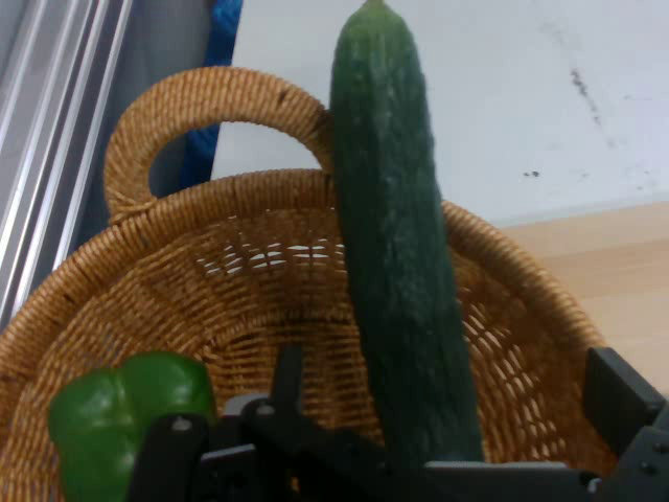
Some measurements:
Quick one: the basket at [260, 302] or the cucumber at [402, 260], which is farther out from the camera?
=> the basket
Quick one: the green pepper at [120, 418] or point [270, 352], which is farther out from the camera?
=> point [270, 352]
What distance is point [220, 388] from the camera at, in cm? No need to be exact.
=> about 32cm
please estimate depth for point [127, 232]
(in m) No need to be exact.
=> about 0.27m
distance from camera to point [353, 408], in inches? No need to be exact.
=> about 12in
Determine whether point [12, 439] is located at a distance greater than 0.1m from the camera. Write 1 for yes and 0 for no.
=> 1
